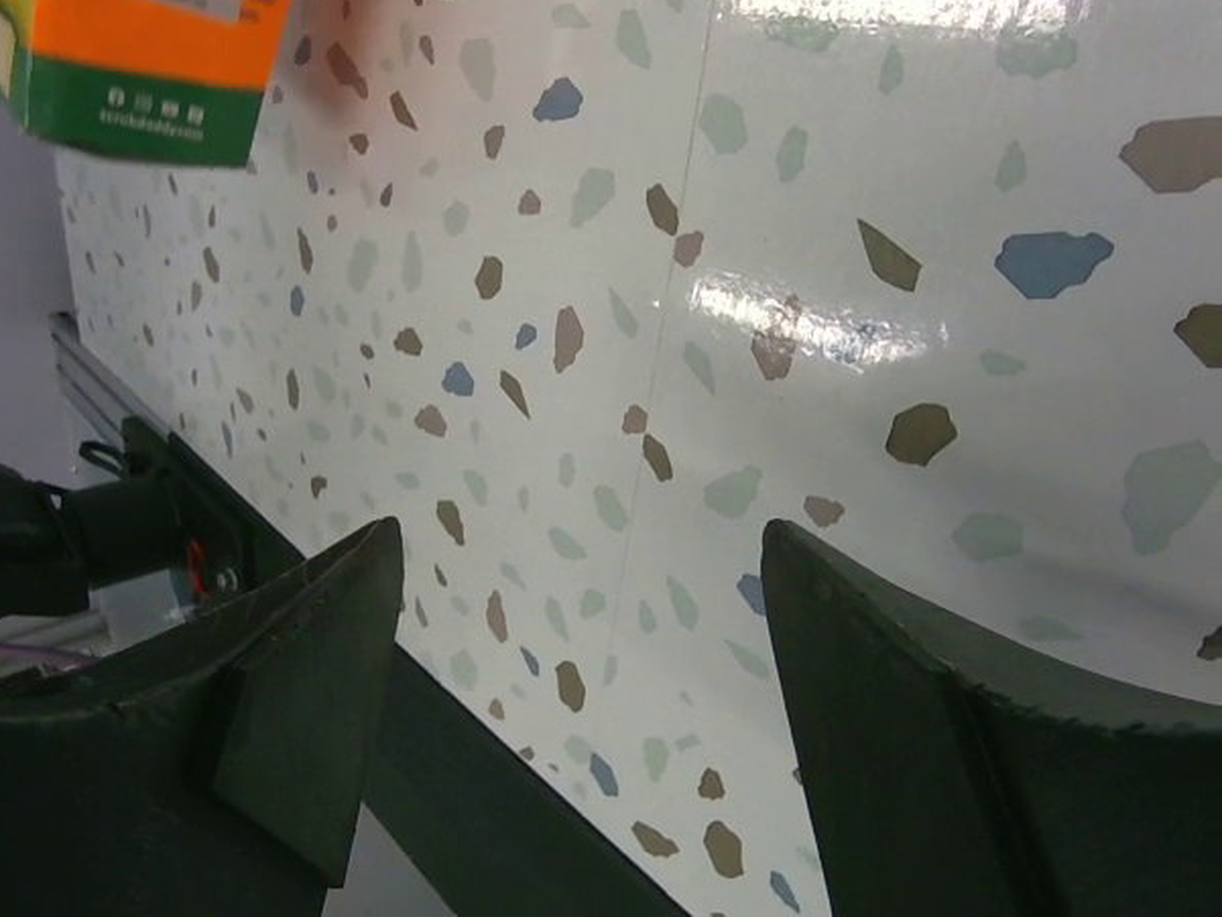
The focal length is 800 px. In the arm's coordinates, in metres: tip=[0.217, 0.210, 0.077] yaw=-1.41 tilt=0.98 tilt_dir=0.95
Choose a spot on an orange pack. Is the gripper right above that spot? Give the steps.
Orange pack: at (120, 47)
Going straight down, the gripper lands at: (784, 467)
Gap right in the image ≈ -0.163 m
Gap up in the image ≈ 0.105 m
Image right, in the arm's axes = (cos(yaw), sin(yaw)) = (cos(-1.41), sin(-1.41)) = (0.160, -0.987)
Image up, in the arm's axes = (-sin(yaw), cos(yaw)) = (0.987, 0.160)
Move = gap right × image right + gap up × image up = -0.163 × (0.160, -0.987) + 0.105 × (0.987, 0.160) = (0.078, 0.178) m
Target = tip + move = (0.217, 0.210) + (0.078, 0.178) = (0.295, 0.388) m
Distance to move = √(0.078² + 0.178²) = 0.194 m
Lined up (within 0.02 m)? 0.194 ≥ 0.02, so no
